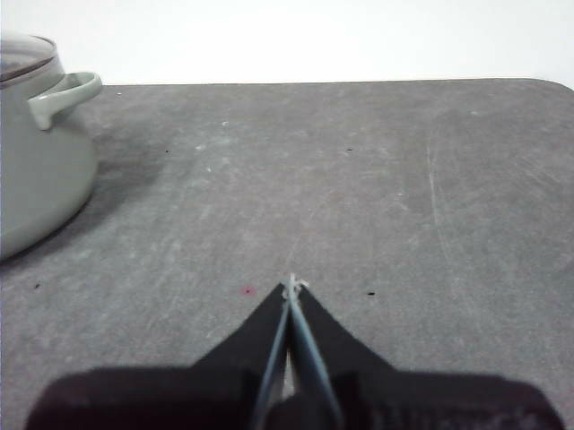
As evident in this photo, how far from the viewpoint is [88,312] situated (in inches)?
11.25

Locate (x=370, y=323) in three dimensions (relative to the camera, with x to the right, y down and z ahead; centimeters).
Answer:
(5.1, 7.4, 27.1)

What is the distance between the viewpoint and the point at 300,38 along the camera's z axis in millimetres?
693

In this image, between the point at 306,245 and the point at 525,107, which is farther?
the point at 525,107

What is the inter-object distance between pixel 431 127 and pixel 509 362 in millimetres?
369

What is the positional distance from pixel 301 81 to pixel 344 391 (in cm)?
72.0

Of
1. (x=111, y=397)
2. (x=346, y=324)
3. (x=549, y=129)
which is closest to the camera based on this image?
(x=111, y=397)

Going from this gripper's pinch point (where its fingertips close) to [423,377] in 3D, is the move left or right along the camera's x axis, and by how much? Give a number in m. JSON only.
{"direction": "right", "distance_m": 0.018}

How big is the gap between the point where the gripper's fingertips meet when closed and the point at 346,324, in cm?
15.0

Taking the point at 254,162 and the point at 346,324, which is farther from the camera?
the point at 254,162

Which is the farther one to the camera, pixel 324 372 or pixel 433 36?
pixel 433 36

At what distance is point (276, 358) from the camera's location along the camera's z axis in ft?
0.309

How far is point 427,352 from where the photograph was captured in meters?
0.251

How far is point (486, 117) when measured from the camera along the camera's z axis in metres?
0.568

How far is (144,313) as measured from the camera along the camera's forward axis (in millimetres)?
284

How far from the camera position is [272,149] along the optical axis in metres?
0.505

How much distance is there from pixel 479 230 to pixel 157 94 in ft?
1.862

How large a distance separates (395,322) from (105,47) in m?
0.698

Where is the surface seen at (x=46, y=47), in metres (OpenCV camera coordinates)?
(-0.222, -0.150, 0.363)

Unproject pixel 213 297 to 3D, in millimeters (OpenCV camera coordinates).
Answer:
(-59, 61, 295)

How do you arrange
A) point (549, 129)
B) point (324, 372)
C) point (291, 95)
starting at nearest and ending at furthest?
point (324, 372) → point (549, 129) → point (291, 95)

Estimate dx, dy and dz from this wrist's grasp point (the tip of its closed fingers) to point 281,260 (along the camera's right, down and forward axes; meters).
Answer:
(-0.010, 0.012, 0.194)

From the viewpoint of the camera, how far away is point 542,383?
9.15 inches

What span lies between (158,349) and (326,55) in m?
0.594

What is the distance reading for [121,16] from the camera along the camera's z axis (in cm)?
68.4

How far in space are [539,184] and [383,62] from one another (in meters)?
0.389

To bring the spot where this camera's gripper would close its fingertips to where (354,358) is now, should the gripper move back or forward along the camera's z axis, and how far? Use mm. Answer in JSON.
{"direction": "back", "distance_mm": 51}
